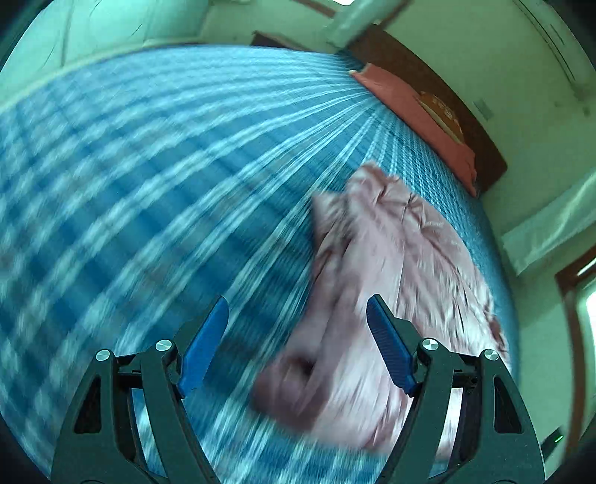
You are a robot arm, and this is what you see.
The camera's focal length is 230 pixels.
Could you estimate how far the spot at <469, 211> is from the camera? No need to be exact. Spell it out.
seventy-eight centimetres
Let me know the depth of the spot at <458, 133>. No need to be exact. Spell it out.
one hundred two centimetres
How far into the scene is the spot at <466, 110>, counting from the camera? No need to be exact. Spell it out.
one hundred thirteen centimetres
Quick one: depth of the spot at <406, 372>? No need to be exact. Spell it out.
six centimetres
